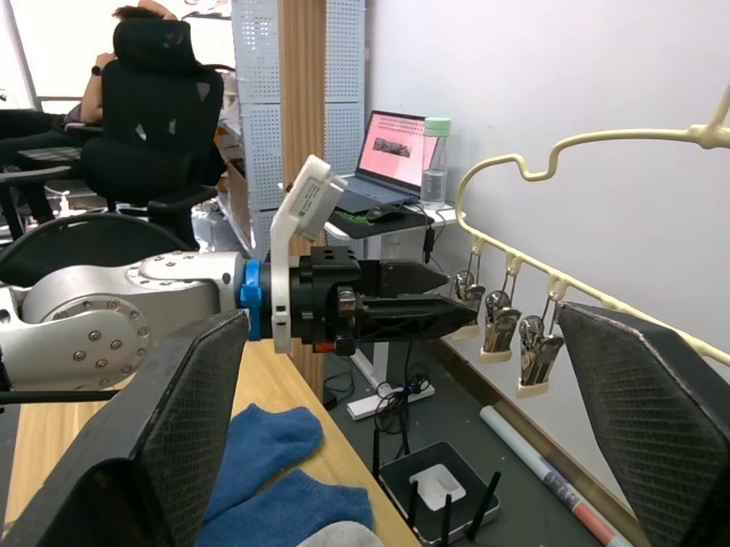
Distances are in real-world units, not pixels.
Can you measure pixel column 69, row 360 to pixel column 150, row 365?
7.2 inches
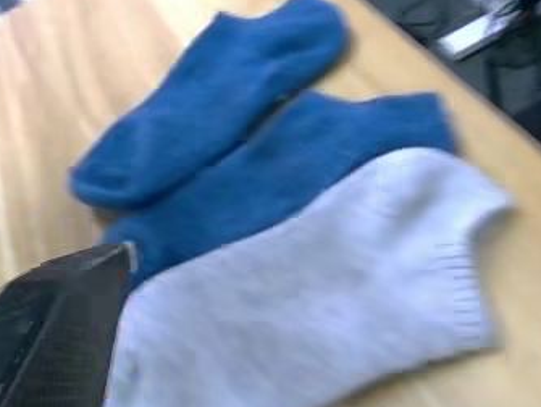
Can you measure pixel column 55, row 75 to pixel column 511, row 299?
13.4 inches
